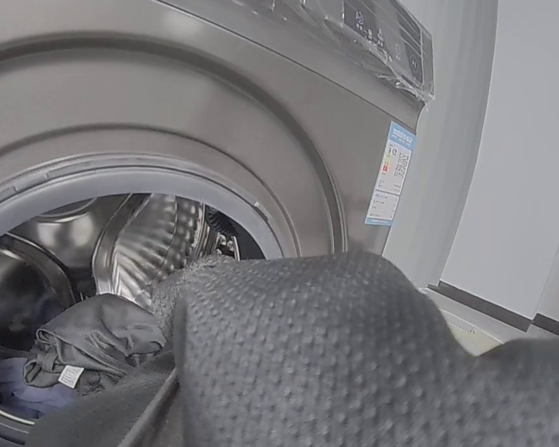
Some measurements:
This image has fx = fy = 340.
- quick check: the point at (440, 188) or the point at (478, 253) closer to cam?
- The point at (440, 188).
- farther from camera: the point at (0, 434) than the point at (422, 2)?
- No.
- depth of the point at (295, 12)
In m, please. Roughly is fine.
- 0.2 m.
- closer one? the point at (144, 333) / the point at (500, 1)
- The point at (144, 333).
